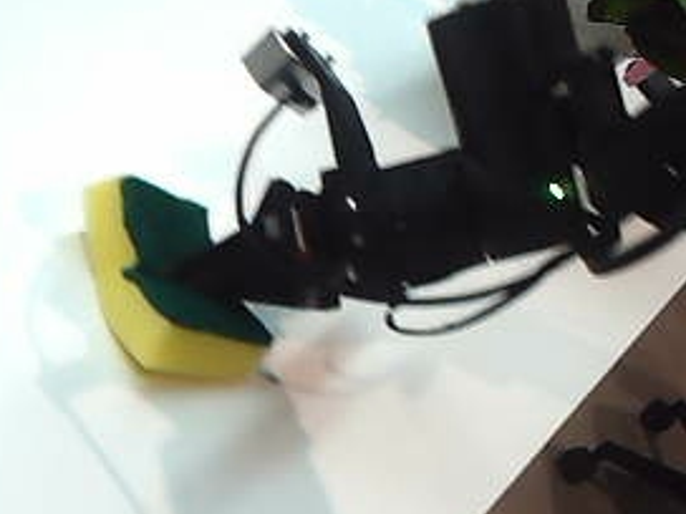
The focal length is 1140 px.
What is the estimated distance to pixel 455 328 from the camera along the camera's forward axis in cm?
70.2

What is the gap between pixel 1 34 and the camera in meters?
0.618

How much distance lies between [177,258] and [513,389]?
0.260 meters

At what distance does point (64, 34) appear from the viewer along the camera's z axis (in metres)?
0.655

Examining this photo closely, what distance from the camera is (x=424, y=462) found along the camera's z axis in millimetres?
607

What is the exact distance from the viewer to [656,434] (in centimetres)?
257.2

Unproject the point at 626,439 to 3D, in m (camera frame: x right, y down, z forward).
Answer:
(0.611, 0.395, 2.479)

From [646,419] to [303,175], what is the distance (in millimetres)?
2025

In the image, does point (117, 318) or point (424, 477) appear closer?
point (117, 318)

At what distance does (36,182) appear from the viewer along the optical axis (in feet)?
1.828

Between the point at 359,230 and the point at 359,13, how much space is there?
18.29 inches

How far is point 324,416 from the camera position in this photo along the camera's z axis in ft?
1.893

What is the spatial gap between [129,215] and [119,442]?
11.4 cm

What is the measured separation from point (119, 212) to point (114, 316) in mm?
51

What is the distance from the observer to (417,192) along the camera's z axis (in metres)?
0.514

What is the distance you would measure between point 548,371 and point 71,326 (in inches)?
14.17

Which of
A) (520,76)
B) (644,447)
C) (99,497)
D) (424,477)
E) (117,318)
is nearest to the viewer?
(99,497)

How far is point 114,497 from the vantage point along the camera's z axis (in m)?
0.460

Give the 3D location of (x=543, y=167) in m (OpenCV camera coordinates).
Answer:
(0.085, -0.038, 0.492)

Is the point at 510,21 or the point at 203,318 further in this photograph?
the point at 203,318

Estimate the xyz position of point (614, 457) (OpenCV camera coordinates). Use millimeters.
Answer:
(551, 409, 2335)

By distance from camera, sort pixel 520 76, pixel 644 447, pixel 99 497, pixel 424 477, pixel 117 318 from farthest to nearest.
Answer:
pixel 644 447, pixel 424 477, pixel 117 318, pixel 520 76, pixel 99 497

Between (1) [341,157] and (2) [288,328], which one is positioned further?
(2) [288,328]
